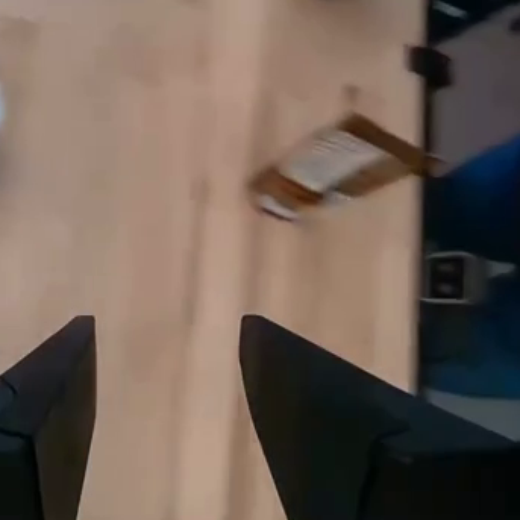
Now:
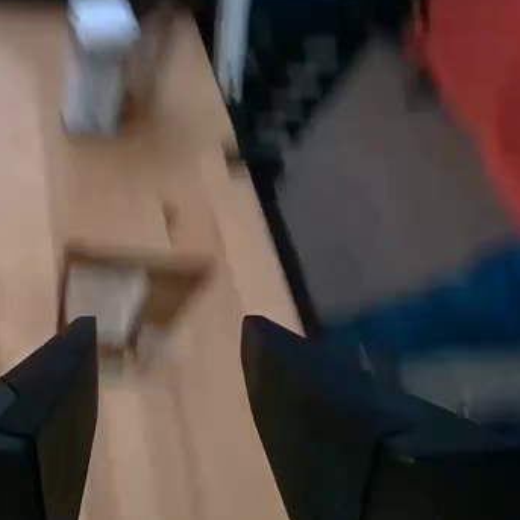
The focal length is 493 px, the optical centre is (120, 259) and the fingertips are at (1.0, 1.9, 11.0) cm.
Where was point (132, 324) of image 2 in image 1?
[333, 185]
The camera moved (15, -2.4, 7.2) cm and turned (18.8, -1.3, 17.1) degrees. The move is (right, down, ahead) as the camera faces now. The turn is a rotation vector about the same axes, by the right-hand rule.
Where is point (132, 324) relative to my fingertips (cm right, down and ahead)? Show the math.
In image 1: (333, 185)
Lens distortion: small
Corrected for the turn = (333, 185) rotated by (-18.8, 1.3, -17.1) degrees = (336, 285)
Parallax in x = 336 − 132 = 204 px
Pixels from centre = 336 − 120 = 216 px
Depth = (focal length × move right − pixels from centre × move ahead) ÷ parallax = (493 × 15 − 216 × 7.2) ÷ 204 = (7395 − 1555.2) ÷ 204 = 5839.8 ÷ 204 = 28.6 cm
Right of the camera = (x − centre x) × depth ÷ focal length = (132 − 120) × 28.6 ÷ 493 = 0.7 cm
Down from the camera = (y − centre y) × depth ÷ focal length = (324 − 259) × 28.6 ÷ 493 = 3.8 cm
Offset = (right, down, depth) − fingertips = (0.7, 3.8, 28.6) − (1.0, 1.9, 11.0) = (-0.3, 1.9, 17.6) cm
If I closed now, would that point be between the fingertips? no
